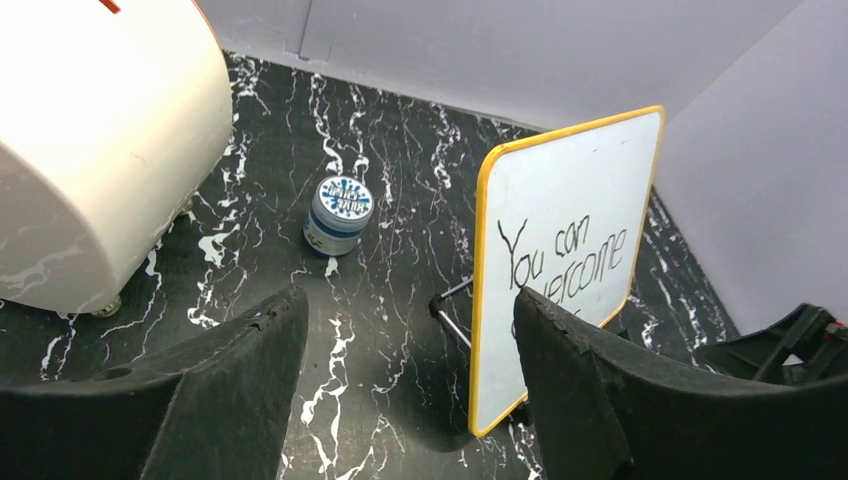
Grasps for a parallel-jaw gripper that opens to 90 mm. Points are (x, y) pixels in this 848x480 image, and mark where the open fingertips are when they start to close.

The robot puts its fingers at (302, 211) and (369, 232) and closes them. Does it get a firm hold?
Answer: Yes

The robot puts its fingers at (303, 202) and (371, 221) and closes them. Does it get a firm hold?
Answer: Yes

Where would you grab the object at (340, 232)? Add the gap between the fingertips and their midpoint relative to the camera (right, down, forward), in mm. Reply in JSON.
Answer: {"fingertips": [[302, 200], [372, 231]], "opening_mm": 84, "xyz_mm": [-87, -31, 482]}

